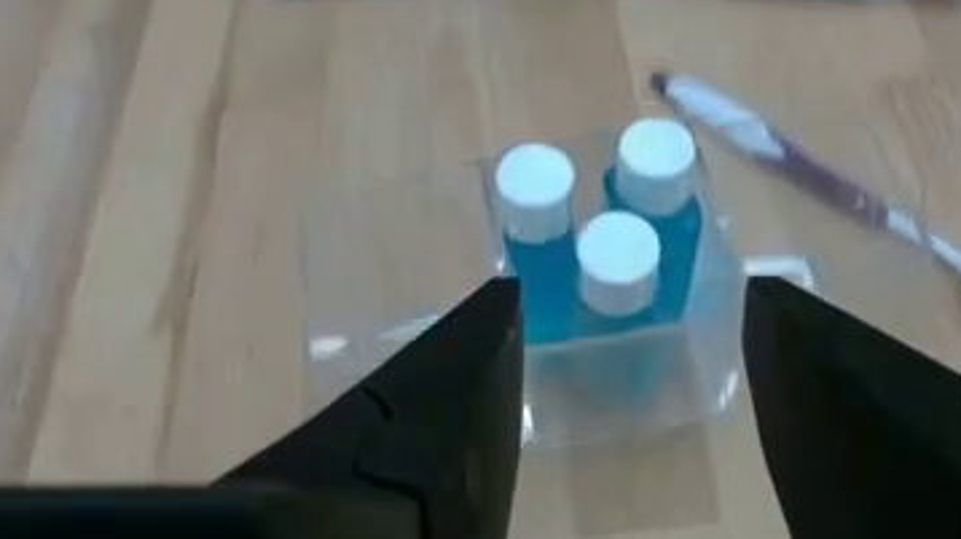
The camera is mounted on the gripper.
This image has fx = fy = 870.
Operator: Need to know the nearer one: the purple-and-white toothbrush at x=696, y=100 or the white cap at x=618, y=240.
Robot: the white cap
